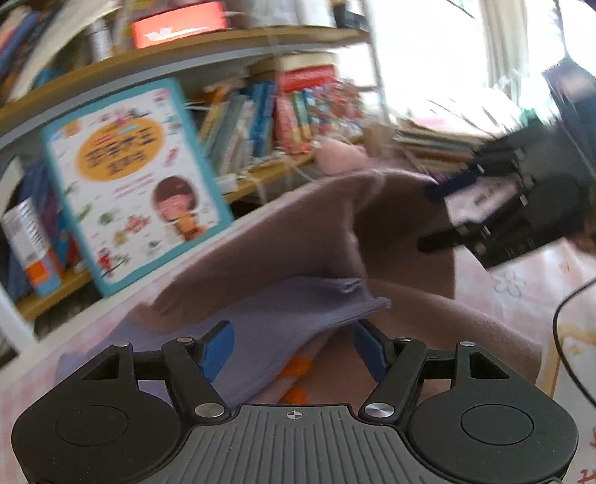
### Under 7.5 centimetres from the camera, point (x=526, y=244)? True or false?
False.

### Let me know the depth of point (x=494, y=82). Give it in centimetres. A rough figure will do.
219

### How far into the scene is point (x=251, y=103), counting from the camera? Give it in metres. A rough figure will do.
0.54

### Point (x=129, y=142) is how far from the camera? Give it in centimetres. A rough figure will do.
37

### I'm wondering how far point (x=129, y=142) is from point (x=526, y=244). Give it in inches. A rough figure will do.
19

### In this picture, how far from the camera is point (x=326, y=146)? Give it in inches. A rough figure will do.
22

